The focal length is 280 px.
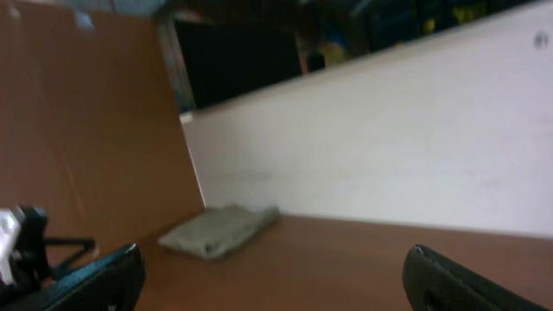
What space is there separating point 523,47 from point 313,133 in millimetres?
441

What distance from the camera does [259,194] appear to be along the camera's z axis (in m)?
0.953

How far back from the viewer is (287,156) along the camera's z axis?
831mm

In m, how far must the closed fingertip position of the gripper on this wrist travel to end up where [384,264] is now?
0.469

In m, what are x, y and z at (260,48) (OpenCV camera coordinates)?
(-0.073, -0.570, 1.510)

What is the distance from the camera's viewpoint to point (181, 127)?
3.516ft

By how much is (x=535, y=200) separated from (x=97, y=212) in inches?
40.42

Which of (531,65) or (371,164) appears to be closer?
(531,65)

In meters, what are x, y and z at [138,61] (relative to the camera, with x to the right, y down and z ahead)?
(-0.450, -0.309, 0.928)

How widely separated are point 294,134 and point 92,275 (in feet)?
2.412

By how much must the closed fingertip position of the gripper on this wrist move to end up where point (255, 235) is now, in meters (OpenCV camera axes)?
(-0.048, 0.175, 0.631)

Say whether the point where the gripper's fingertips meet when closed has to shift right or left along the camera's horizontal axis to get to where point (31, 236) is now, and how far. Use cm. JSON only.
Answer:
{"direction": "left", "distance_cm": 30.9}

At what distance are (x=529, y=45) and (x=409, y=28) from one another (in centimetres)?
156.3

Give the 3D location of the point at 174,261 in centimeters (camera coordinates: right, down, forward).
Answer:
(-24.1, 26.0, 68.0)

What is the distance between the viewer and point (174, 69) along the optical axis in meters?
1.064

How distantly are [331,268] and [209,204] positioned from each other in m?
0.726

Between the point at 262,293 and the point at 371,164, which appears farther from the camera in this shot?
the point at 371,164

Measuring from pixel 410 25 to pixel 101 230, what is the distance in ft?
6.539

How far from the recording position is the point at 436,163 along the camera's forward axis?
580 millimetres

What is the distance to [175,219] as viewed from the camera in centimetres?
100.5

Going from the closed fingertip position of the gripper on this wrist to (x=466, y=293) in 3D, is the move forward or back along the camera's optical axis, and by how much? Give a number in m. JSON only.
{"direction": "back", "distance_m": 0.029}

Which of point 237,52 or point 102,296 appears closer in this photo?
point 102,296

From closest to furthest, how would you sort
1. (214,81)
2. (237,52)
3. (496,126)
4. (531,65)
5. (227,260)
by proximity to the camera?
(531,65), (496,126), (227,260), (214,81), (237,52)

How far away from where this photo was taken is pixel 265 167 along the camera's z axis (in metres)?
0.899

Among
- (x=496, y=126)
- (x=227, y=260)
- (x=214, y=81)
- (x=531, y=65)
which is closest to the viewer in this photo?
(x=531, y=65)

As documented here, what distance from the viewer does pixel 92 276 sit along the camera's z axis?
0.070m

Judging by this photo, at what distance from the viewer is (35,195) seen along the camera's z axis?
69.8cm
